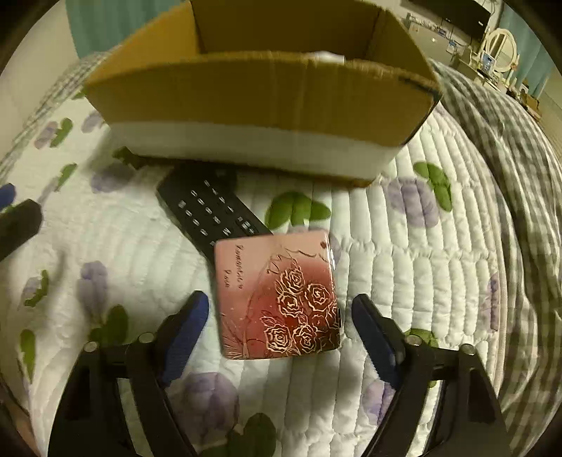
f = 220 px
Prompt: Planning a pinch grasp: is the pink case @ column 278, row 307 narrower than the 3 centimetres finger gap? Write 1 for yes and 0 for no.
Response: 0

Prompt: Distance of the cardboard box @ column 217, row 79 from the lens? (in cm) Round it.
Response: Somewhere near 8 centimetres.

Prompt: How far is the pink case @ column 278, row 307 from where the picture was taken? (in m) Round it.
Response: It's roughly 0.11 metres from the lens.

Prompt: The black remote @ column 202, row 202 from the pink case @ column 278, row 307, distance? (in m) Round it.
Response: 0.08 metres or so.

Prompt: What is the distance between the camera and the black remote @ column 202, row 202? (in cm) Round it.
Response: The camera is 14 centimetres from the black remote @ column 202, row 202.

